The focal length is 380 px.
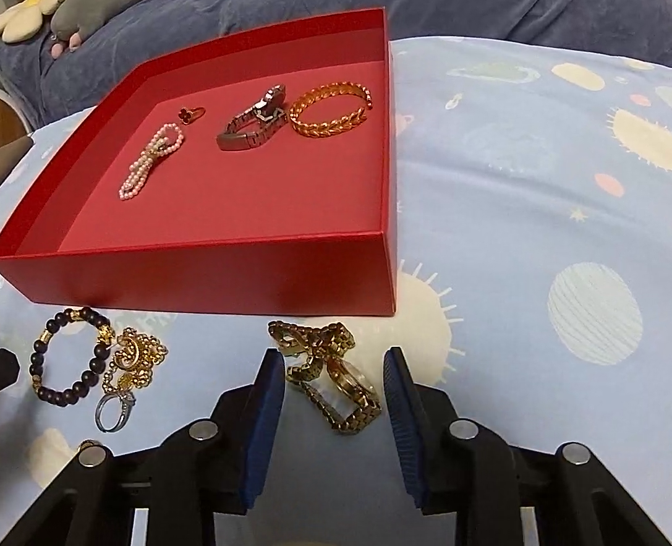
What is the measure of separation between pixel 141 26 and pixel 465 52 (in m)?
0.84

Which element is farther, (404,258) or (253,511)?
(404,258)

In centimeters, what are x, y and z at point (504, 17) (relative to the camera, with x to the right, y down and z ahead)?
(32.4, -48.4, 55.4)

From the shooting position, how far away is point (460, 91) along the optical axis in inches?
9.22

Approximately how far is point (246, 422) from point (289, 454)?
0.166ft

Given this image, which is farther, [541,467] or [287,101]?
[287,101]

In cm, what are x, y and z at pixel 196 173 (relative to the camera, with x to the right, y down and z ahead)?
(-9.3, -6.6, 23.8)

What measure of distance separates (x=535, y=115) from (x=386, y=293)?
171mm

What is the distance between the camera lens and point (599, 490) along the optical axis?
0.171ft

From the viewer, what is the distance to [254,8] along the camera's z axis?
0.64 metres

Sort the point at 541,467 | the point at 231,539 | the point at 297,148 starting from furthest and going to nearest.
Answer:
the point at 297,148, the point at 231,539, the point at 541,467

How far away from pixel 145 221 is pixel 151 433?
13.7cm

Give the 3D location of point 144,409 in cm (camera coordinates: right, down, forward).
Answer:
(-8.4, 6.1, 14.5)

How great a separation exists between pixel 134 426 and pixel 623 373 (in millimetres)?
204

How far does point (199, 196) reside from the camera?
0.22 m

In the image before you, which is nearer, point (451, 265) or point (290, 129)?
point (451, 265)

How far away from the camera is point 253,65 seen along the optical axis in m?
0.30

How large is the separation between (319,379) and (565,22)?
79.7cm

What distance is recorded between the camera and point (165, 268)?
139mm

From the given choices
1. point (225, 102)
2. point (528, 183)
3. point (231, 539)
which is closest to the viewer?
point (231, 539)

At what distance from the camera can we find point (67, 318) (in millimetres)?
182

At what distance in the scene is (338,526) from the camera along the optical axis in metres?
0.11

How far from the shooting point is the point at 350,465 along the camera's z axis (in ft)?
0.39
